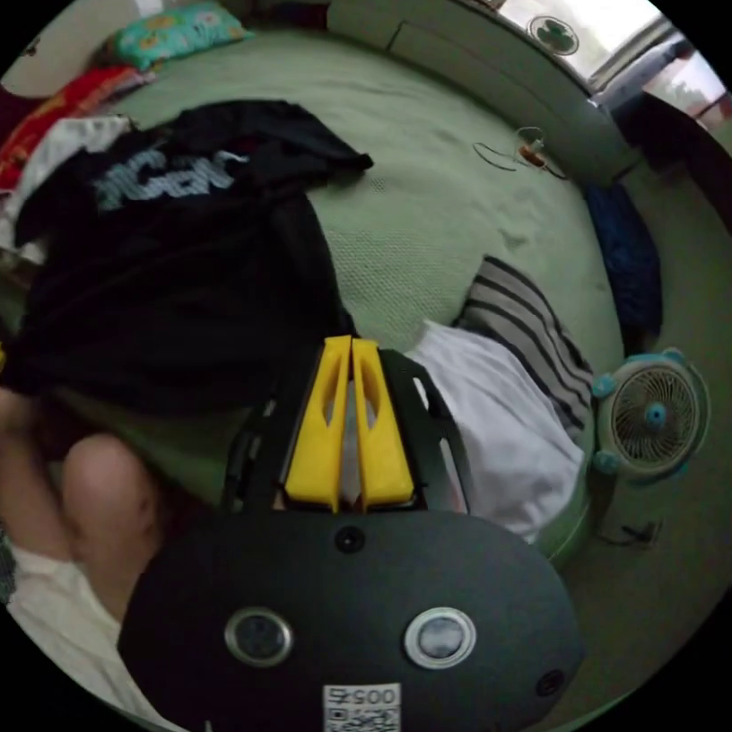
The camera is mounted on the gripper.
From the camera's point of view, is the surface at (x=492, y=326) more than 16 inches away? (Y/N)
N
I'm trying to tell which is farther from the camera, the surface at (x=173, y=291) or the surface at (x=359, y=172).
I think the surface at (x=359, y=172).
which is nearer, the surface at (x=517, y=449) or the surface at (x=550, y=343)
The surface at (x=517, y=449) is closest.
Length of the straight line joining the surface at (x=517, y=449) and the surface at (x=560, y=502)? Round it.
Best guess: 6 inches.
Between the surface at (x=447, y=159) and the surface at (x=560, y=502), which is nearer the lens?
The surface at (x=560, y=502) is closest.
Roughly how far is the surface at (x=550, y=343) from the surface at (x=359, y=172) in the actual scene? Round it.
roughly 17 inches
